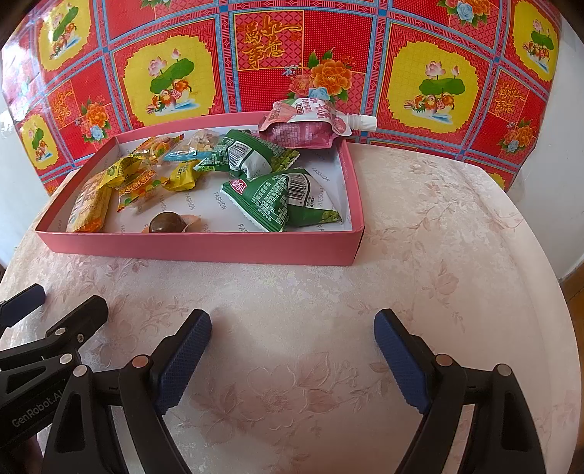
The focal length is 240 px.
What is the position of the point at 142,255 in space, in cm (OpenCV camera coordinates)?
(-10.0, 1.2, 13.6)

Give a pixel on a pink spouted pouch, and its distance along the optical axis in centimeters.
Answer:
(308, 123), 16.7 centimeters

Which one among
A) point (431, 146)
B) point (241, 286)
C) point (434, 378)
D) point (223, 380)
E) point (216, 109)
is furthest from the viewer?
point (431, 146)

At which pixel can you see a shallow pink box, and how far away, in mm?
[201,250], 127 mm

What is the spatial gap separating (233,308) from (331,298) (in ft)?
0.178

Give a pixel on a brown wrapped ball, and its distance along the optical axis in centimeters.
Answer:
(166, 223), 14.1 centimeters

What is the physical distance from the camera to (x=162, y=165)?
0.635 ft

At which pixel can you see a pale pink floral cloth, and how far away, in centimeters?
[427, 229], 15.9 centimeters

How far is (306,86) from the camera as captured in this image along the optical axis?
20.6cm

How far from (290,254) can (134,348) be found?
0.107 m

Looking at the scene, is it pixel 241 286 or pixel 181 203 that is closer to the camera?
pixel 241 286

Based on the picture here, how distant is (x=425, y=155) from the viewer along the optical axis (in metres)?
0.237

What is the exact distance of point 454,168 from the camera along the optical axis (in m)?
0.224

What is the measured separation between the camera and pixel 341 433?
0.261 feet

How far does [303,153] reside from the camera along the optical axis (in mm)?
216

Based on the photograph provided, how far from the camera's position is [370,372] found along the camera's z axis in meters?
0.099

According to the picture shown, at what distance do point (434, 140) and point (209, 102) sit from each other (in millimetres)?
268

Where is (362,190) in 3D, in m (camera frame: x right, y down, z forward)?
(0.059, -0.039, 0.189)

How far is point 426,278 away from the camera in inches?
5.25
